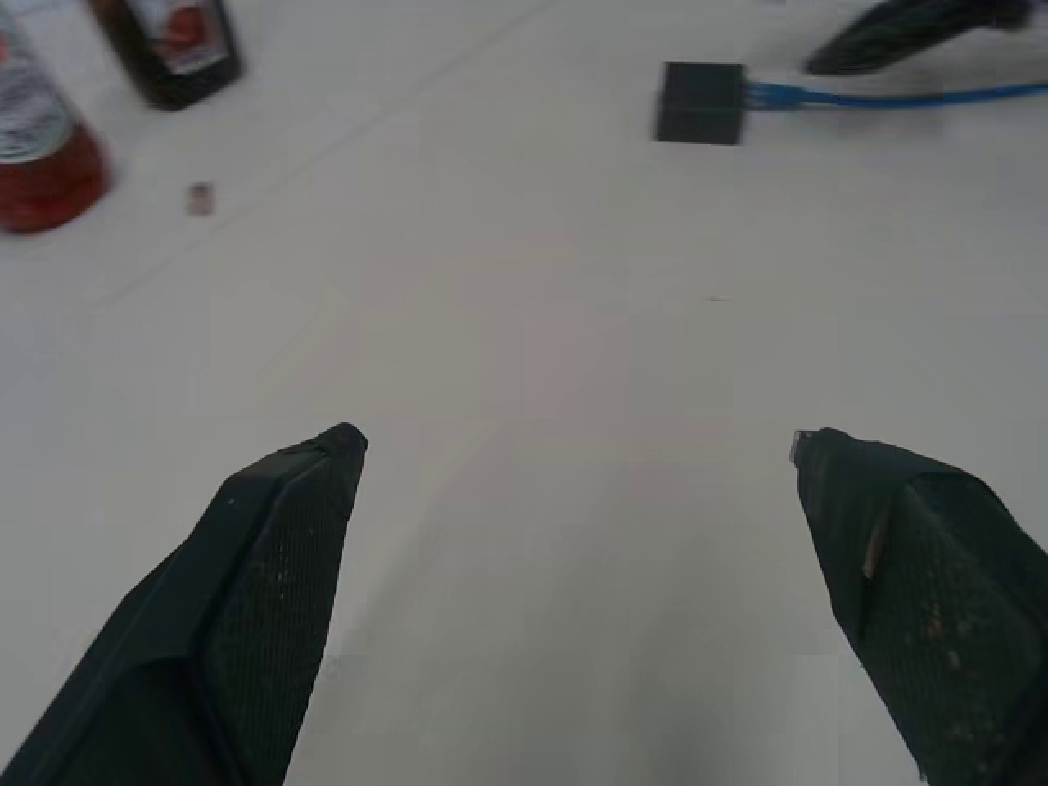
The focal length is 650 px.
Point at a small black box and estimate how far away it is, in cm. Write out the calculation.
Location: (704, 94)
Edge pixels: (660, 101), (745, 105)
Size in the image = √((745 - 660)² + (105 - 101)²) = 85 px
Physical size ≈ 4.1 cm
Distance from the camera = focal length · physical size / size in the image = 650 · 4.1 / 85 = 31.4 cm
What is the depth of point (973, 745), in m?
0.062
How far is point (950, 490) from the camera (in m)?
0.071
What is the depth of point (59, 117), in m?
0.319
